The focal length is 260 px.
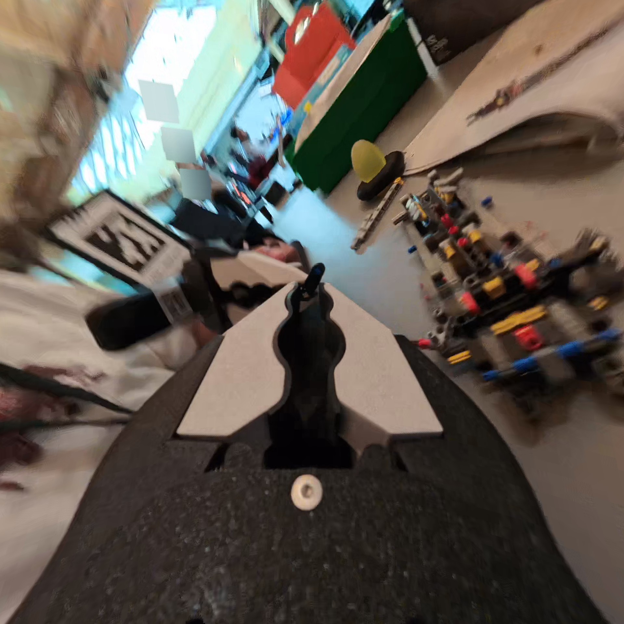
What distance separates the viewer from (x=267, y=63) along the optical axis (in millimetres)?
4898

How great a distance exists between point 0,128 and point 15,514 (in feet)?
18.32

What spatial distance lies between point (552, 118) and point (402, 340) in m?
0.20

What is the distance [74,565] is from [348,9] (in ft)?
21.54

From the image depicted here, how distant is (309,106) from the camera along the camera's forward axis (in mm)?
1089

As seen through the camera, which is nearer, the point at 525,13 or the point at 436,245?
the point at 436,245

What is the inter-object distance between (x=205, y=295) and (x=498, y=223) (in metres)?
0.24

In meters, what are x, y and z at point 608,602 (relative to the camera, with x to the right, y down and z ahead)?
(0.097, 0.095, 0.086)

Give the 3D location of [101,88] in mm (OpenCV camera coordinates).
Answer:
(-3006, -3192, 3740)

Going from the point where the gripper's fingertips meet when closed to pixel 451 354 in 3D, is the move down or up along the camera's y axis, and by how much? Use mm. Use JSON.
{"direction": "down", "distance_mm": 41}

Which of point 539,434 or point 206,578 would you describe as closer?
point 206,578

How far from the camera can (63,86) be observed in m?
3.72

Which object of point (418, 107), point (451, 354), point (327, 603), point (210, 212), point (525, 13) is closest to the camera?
point (327, 603)

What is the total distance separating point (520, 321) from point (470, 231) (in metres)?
0.07

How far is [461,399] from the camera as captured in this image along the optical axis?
0.07 meters

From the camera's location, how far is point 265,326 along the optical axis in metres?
0.10

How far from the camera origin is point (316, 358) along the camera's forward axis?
0.24 m

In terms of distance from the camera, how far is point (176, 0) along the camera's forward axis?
162.34 inches

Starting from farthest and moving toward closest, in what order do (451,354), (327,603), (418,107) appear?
(418,107), (451,354), (327,603)

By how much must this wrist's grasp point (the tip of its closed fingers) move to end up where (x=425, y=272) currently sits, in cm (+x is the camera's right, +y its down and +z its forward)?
(9.1, -1.6, 5.7)

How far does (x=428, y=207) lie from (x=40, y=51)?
16.839ft

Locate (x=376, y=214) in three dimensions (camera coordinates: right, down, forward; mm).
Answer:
(81, -123, 330)

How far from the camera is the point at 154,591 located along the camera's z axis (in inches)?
1.53

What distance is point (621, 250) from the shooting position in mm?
131

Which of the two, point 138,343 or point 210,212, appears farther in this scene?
point 210,212

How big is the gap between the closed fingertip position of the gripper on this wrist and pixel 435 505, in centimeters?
11.8

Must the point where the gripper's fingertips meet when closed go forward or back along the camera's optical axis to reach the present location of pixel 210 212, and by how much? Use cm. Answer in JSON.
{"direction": "forward", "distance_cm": 145.6}
